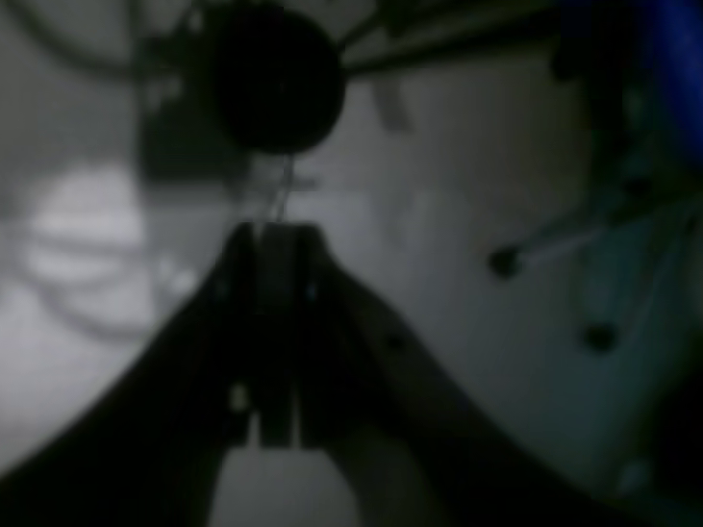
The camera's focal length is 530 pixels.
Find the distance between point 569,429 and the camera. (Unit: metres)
0.378 m.
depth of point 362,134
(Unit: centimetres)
27.4 cm.
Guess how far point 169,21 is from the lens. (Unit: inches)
9.0 in.
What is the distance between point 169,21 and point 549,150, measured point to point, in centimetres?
22.1 cm.
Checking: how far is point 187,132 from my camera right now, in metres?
0.241 m.
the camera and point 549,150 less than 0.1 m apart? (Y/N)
N.
